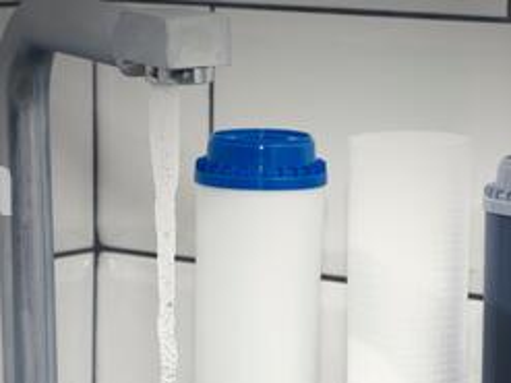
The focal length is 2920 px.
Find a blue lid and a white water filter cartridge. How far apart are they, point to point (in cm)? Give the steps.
Blue lid: at (261, 160), depth ≈ 155.1 cm
White water filter cartridge: at (406, 340), depth ≈ 155.2 cm
Difference in the image plane ≈ 12.3 cm
Depth difference = 155.2 - 155.1 = 0.1 cm
Total distance = √(difference in the image plane² + depth difference²) = √(12.3² + 0.1²) = 12.3 cm
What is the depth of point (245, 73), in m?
1.707
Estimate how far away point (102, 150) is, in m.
1.789
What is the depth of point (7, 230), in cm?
155.9
